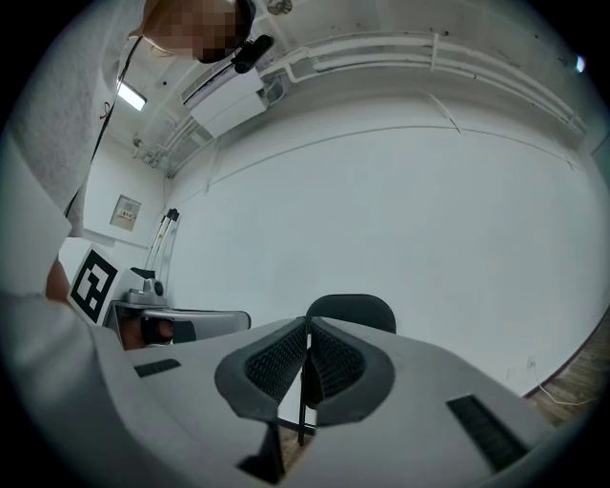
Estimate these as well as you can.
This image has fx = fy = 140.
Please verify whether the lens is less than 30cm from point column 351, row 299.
no
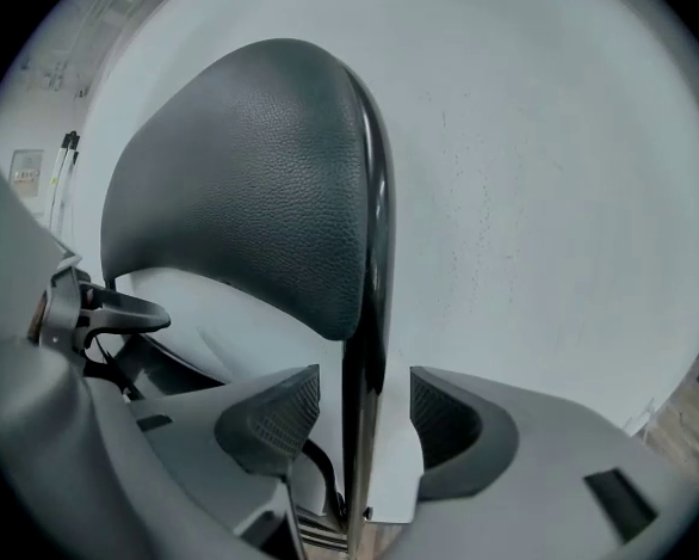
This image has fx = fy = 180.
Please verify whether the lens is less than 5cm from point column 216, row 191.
no
